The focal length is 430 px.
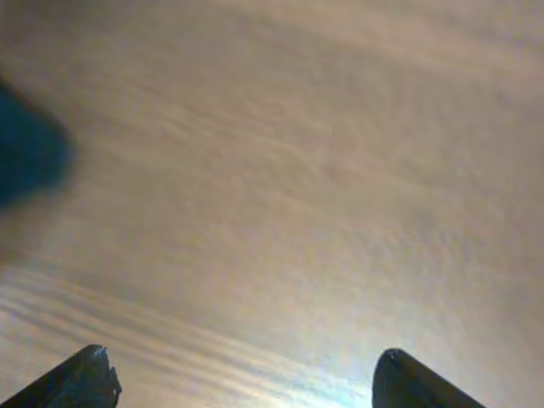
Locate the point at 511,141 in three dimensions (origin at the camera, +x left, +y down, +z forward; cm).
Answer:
(-18.2, -4.8, 34.1)

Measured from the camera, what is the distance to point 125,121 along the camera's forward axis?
315 mm

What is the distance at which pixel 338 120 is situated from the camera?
329mm

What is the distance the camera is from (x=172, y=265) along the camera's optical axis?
309 mm

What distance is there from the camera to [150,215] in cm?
31.1

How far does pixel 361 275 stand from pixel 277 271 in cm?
6.2

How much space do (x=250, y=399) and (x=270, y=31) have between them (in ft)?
0.898

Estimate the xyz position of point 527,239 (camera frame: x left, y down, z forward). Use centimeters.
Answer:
(-19.1, 2.7, 33.6)

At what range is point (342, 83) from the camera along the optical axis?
33.3cm

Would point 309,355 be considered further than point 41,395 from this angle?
Yes

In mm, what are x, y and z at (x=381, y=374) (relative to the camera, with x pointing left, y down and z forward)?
(-23, 37, 94)

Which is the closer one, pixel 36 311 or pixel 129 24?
pixel 36 311

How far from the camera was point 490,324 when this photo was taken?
1.076ft

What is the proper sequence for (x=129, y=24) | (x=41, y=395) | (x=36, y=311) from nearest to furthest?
(x=41, y=395) < (x=36, y=311) < (x=129, y=24)

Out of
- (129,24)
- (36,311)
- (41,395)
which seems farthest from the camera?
(129,24)

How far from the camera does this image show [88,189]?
30.8 cm

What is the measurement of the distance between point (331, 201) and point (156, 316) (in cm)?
15.4

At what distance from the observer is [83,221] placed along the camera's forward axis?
0.306m

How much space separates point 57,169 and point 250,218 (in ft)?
0.481

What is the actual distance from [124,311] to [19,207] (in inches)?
4.26

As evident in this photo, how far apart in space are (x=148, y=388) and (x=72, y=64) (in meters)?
0.245

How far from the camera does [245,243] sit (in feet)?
1.035

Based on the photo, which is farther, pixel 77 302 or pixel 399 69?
pixel 399 69
